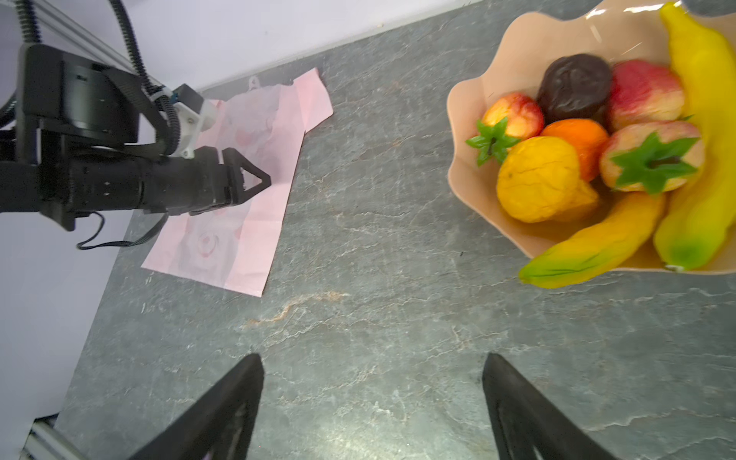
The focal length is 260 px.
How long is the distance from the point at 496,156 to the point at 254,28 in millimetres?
528

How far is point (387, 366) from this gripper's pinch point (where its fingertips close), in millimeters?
212

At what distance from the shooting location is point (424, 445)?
0.814ft

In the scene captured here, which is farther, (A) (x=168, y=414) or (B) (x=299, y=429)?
(A) (x=168, y=414)

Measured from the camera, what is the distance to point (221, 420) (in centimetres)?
7.1

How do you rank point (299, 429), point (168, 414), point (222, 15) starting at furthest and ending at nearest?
1. point (222, 15)
2. point (168, 414)
3. point (299, 429)

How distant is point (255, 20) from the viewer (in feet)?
1.617

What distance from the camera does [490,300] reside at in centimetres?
26.1

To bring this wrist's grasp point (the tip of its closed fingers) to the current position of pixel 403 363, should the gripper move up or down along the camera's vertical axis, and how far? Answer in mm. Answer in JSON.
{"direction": "down", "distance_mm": 91}

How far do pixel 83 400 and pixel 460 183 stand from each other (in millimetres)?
745

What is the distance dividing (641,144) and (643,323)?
14.1 cm

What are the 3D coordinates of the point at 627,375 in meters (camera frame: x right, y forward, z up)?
(0.205, 0.207, -0.116)

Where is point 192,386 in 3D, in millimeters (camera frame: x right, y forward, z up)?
(-267, 383, -229)

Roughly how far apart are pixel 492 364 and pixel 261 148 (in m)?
0.491

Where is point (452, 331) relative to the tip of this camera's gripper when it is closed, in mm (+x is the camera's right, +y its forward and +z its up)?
(84, 172, -56)

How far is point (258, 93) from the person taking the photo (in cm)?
53.4

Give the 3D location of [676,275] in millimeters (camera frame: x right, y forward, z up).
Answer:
(251, 212, -42)

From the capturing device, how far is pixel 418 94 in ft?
1.216

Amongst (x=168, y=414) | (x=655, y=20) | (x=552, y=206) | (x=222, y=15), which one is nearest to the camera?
(x=552, y=206)

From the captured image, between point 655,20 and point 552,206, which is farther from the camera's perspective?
point 655,20

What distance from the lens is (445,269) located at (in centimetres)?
28.7

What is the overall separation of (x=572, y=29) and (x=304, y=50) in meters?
0.453

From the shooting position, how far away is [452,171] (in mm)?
248

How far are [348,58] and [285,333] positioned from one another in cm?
42.9

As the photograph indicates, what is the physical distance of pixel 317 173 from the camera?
404mm

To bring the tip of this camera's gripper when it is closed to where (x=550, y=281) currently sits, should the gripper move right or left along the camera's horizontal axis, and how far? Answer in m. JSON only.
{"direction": "right", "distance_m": 0.115}

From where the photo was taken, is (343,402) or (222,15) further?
(222,15)
